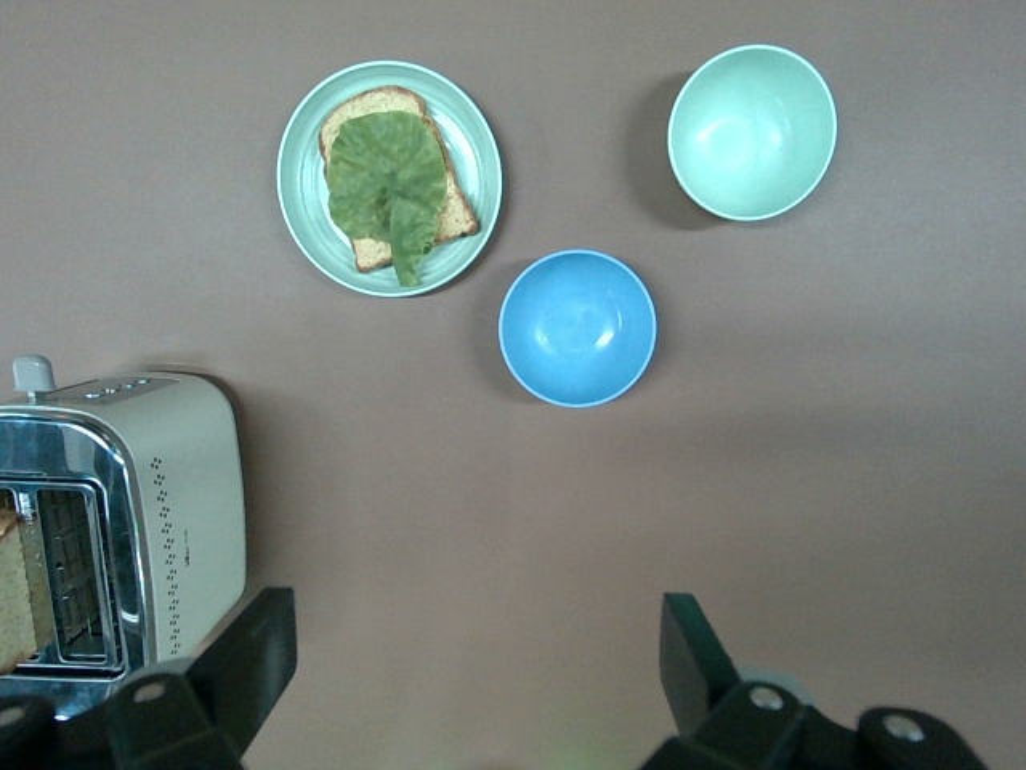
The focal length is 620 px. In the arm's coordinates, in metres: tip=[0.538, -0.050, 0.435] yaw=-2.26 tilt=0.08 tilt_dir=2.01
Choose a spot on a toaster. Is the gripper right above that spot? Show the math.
Toaster: at (119, 466)
Where the gripper would land: (522, 384)
Error right in the image ≈ -0.284 m
Error up in the image ≈ -0.029 m
Image right, in the arm's axes = (cos(yaw), sin(yaw)) = (cos(-2.26), sin(-2.26)) = (-0.636, -0.772)
Image up, in the arm's axes = (-sin(yaw), cos(yaw)) = (0.772, -0.636)
Move = error right × image right + error up × image up = -0.284 × (-0.636, -0.772) + (-0.029) × (0.772, -0.636) = (0.158, 0.238) m
Goal = tip + move = (0.538, -0.050) + (0.158, 0.238) = (0.696, 0.188) m
Length of the move = √(0.158² + 0.238²) = 0.286 m
Lined up (within 0.02 m)? 0.286 ≥ 0.02, so no
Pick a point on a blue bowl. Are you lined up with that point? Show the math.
Blue bowl: at (579, 313)
Where the gripper would land: (522, 384)
Error right in the image ≈ 0.053 m
Error up in the image ≈ 0.067 m
Image right, in the arm's axes = (cos(yaw), sin(yaw)) = (cos(-2.26), sin(-2.26)) = (-0.636, -0.772)
Image up, in the arm's axes = (-sin(yaw), cos(yaw)) = (0.772, -0.636)
Move = error right × image right + error up × image up = 0.053 × (-0.636, -0.772) + 0.067 × (0.772, -0.636) = (0.018, -0.084) m
Goal = tip + move = (0.538, -0.050) + (0.018, -0.084) = (0.556, -0.134) m
Length of the move = √(0.018² + (-0.084)²) = 0.086 m
Lined up (within 0.02 m)? 0.086 ≥ 0.02, so no
